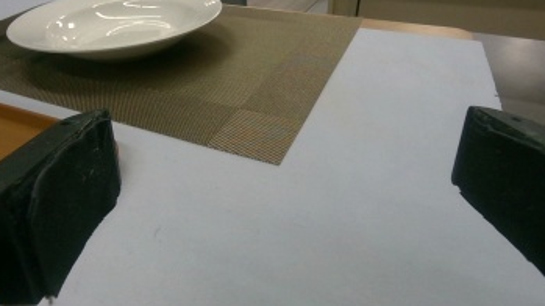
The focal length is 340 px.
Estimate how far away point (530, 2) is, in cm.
126.9
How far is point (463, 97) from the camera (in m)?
0.271
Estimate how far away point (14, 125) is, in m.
0.245
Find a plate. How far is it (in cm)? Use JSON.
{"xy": [116, 24], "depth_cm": 41.0}
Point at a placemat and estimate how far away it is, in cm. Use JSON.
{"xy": [222, 92], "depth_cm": 28.6}
